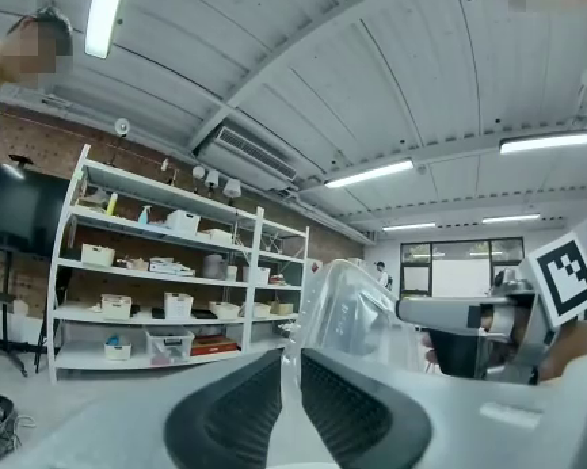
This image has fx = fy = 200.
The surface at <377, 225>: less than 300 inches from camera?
yes
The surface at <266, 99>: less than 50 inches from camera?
no
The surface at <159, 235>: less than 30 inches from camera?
no
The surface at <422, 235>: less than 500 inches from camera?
yes
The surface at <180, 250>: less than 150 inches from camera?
yes
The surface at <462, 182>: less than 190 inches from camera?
yes
